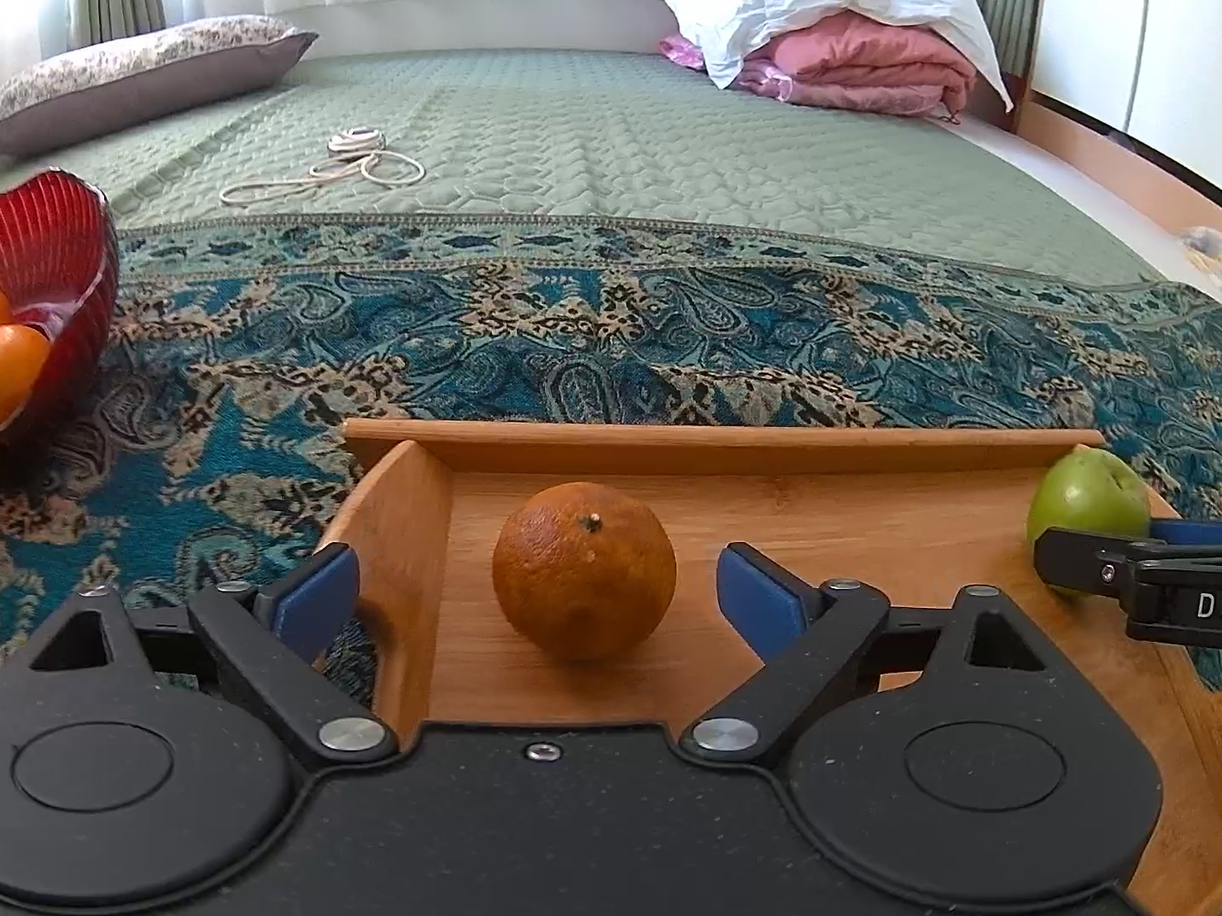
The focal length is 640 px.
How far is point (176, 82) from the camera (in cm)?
87.9
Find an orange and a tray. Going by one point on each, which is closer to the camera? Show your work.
Orange: at (585, 571), depth ≈ 16.0 cm
Tray: at (717, 447), depth ≈ 23.9 cm
Comparison: 16.0 < 23.9
Closer: orange
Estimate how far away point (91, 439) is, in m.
0.253
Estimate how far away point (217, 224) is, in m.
0.440
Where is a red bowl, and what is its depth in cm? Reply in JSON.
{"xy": [34, 259], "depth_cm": 30.1}
